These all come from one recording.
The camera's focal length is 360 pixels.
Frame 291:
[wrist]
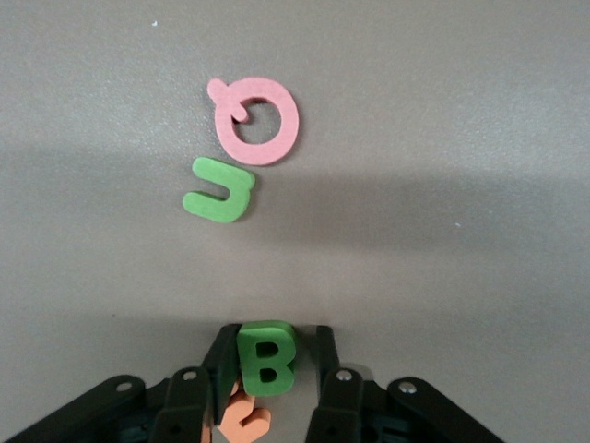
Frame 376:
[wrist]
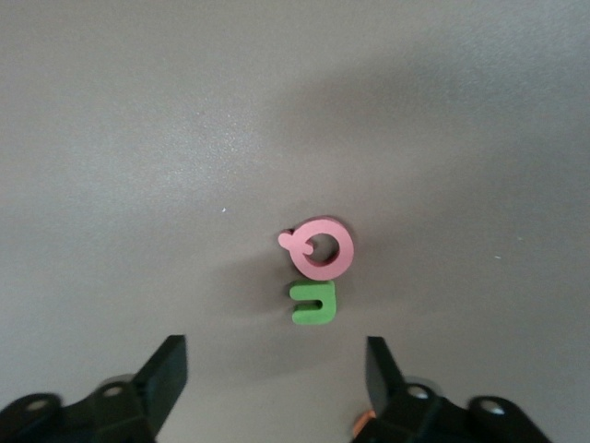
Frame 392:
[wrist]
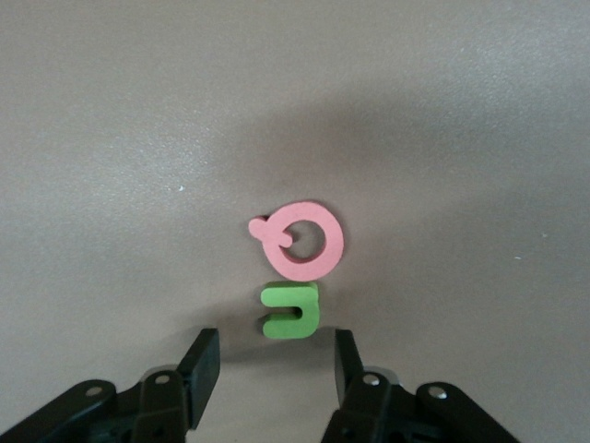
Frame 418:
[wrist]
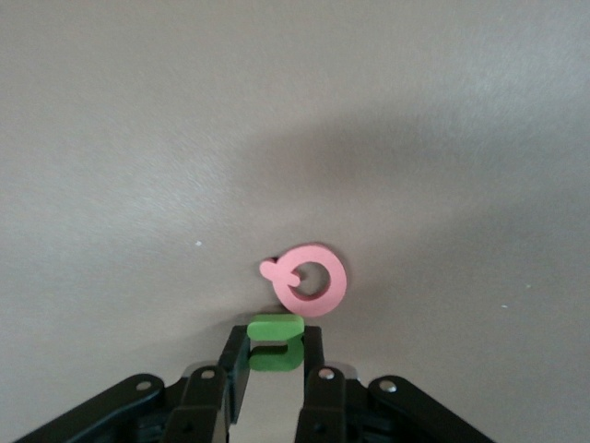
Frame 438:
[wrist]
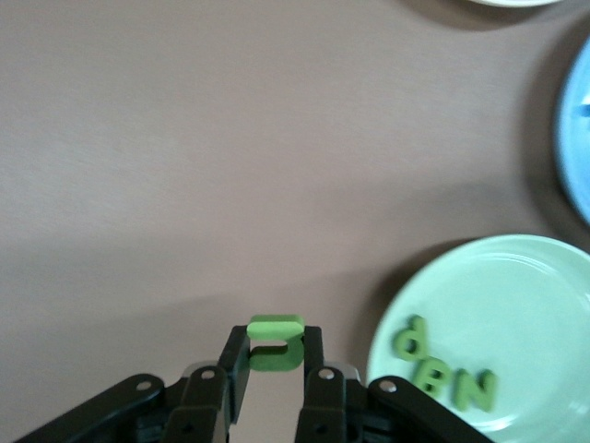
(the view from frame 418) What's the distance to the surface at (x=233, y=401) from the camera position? About 12.6 centimeters.
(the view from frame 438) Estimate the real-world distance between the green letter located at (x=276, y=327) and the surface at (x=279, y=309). About 12.5 centimeters.
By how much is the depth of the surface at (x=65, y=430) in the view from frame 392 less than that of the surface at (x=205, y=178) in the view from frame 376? 9.4 centimeters.
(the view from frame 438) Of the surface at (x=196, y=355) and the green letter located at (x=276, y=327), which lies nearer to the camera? The green letter located at (x=276, y=327).
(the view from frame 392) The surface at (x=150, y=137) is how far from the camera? About 14.5 centimeters.
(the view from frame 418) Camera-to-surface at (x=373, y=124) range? About 15.4 centimeters.
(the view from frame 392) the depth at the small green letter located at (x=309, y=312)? About 15.0 centimeters.
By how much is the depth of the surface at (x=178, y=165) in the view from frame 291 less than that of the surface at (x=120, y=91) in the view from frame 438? 9.2 centimeters.
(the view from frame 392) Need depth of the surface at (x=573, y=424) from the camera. About 16.6 centimeters.
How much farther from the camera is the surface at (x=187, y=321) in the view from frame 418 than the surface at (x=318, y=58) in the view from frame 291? 3.0 centimeters.
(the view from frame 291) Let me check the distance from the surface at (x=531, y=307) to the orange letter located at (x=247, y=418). About 13.5 centimeters.
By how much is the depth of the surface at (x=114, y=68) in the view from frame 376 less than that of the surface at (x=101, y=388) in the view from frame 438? 9.1 centimeters.
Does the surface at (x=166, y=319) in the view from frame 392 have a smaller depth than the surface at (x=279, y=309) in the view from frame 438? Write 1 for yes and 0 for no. 1
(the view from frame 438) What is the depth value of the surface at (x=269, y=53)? About 24.1 centimeters.
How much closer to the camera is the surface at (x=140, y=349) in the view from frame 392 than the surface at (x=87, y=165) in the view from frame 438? 8.1 centimeters.
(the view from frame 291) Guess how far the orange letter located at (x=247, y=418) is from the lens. About 16.0 centimeters.
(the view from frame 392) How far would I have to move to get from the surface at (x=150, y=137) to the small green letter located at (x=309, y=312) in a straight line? About 9.7 centimeters.
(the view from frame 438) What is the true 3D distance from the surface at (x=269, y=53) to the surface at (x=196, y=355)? About 22.2 centimeters.
